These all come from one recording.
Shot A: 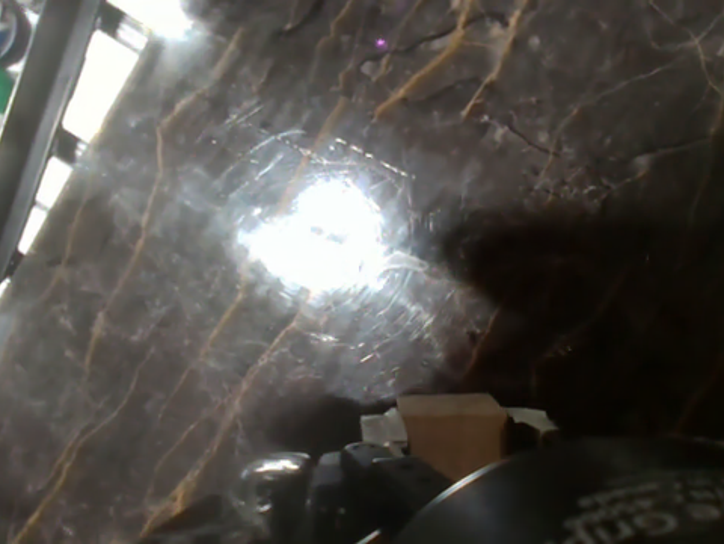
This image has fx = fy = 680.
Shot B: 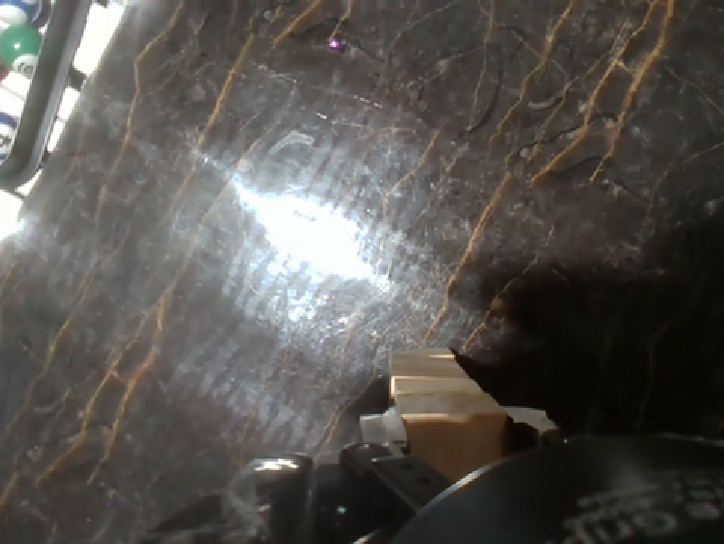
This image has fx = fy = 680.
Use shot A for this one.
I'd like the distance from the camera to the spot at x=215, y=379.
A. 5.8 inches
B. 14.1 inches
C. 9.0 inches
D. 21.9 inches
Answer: C.
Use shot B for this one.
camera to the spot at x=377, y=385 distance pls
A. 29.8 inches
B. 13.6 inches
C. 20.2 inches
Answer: B.
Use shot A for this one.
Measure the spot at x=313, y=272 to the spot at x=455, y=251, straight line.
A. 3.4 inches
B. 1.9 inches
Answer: B.
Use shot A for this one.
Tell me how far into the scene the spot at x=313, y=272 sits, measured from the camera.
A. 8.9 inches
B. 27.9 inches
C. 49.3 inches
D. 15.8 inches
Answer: A.
